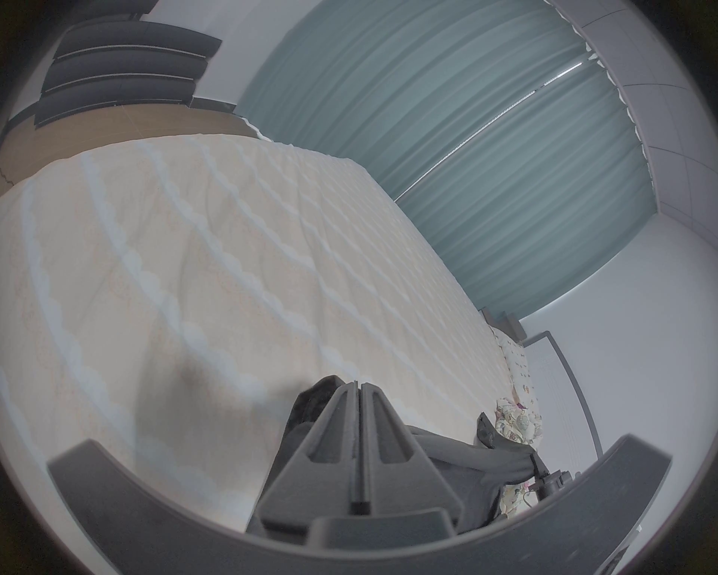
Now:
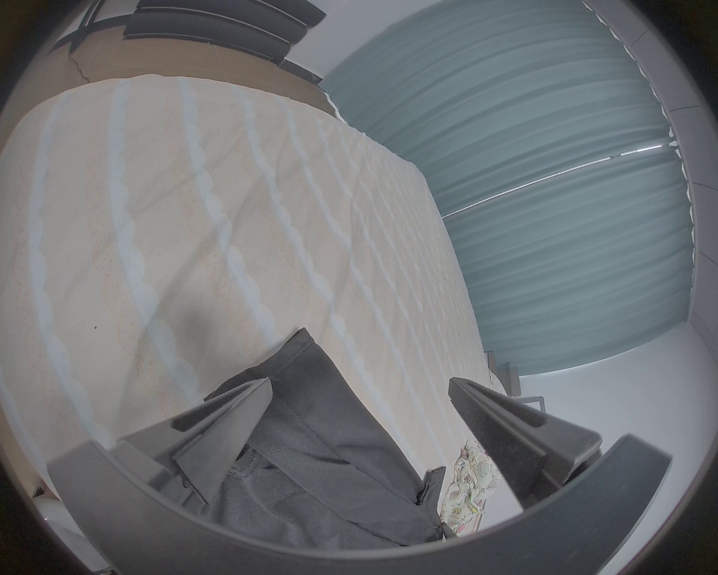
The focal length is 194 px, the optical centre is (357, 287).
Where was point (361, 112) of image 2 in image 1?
[283, 126]
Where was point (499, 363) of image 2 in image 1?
[496, 315]
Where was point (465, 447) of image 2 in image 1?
[497, 408]
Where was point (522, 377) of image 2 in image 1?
[522, 320]
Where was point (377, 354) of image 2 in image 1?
[383, 366]
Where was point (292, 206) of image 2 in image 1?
[237, 249]
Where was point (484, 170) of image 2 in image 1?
[419, 142]
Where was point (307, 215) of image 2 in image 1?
[257, 252]
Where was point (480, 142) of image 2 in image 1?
[407, 117]
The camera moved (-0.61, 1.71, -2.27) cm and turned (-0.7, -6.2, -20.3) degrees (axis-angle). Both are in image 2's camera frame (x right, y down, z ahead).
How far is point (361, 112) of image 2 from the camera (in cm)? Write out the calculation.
Same point in image 1: (283, 126)
Lens distortion: too large to triangulate
Depth ≈ 134.5 cm
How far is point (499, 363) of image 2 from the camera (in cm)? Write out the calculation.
Same point in image 1: (496, 315)
Lens distortion: too large to triangulate
Depth ≈ 159.7 cm
